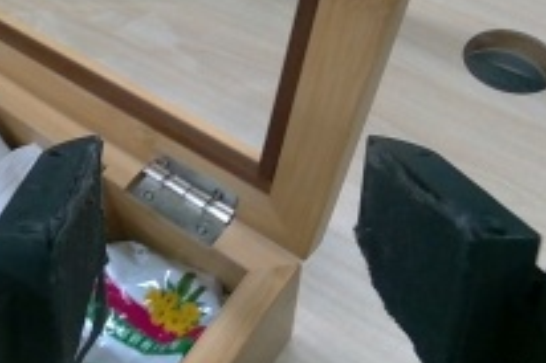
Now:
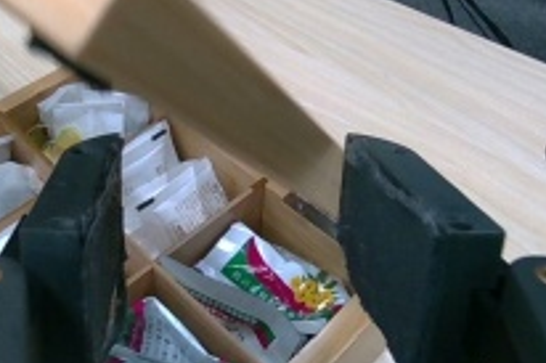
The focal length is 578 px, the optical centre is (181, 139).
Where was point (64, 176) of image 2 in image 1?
on the gripper
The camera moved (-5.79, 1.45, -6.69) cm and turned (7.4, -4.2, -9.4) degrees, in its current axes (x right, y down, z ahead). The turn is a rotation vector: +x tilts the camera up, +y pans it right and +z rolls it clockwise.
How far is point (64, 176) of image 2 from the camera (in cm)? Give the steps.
In image 1: it moves with the camera, so can't triangulate
Estimated depth ≈ 8.4 cm
